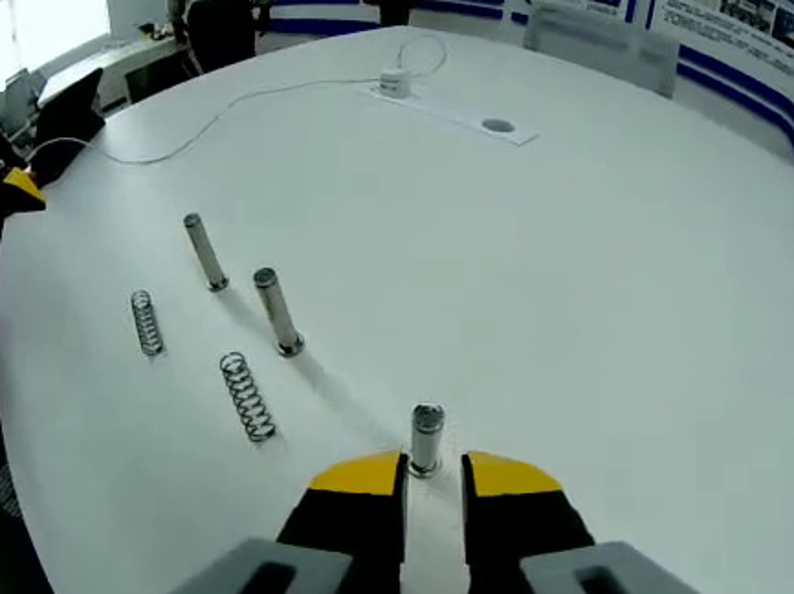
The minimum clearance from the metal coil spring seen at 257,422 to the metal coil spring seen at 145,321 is 4.5 cm.
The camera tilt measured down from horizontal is 48°.
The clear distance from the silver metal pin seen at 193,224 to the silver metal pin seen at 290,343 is 7.0 cm.
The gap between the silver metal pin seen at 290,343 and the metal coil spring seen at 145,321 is 8.0 cm.
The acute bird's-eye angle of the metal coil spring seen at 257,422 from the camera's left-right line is 59°.
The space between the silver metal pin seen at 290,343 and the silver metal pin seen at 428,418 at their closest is 8.9 cm.
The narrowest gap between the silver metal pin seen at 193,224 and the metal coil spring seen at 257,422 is 5.9 cm.
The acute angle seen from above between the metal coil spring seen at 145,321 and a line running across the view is 52°.
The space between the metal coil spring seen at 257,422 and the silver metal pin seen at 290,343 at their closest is 1.9 cm.
